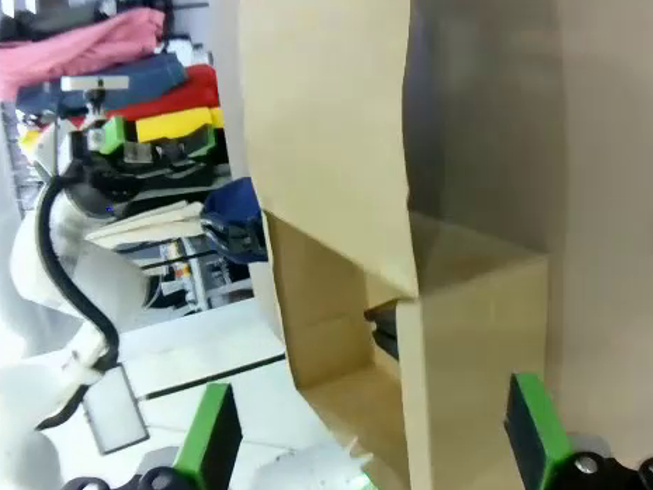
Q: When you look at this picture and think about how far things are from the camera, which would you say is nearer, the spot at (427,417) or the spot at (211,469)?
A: the spot at (211,469)
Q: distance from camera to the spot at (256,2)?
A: Depth: 13.7 in.
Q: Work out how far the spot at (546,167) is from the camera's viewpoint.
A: Its depth is about 9.4 in.
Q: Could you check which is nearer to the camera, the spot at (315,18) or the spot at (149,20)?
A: I'd say the spot at (315,18).
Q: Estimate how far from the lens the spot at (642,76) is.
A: Estimated at 6.8 in.
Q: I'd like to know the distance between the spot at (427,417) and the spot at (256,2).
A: roughly 12.0 in
